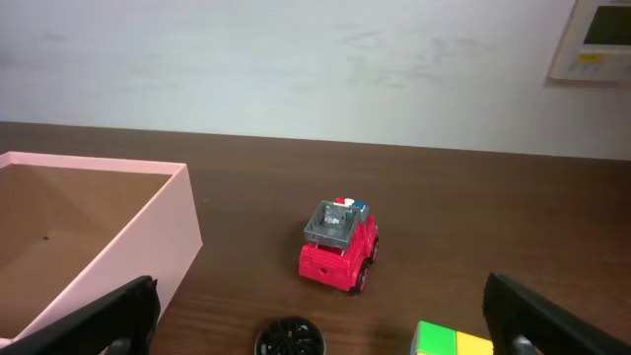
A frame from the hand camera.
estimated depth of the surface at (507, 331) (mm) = 83
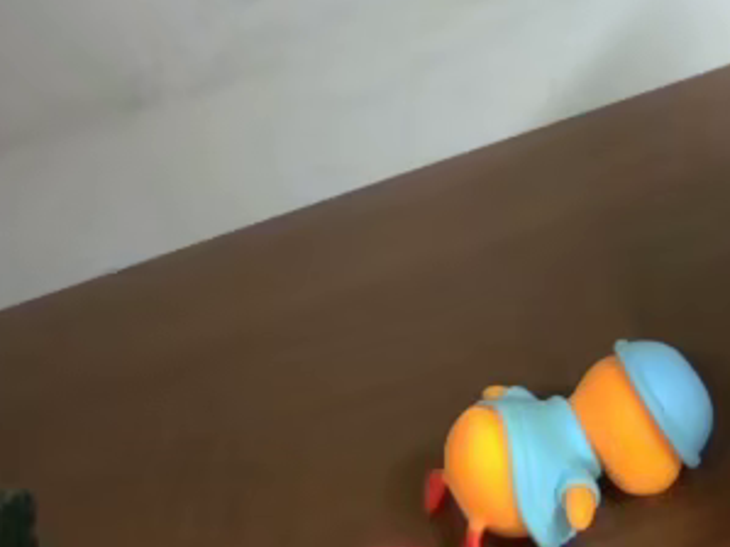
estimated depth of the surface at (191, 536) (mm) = 367
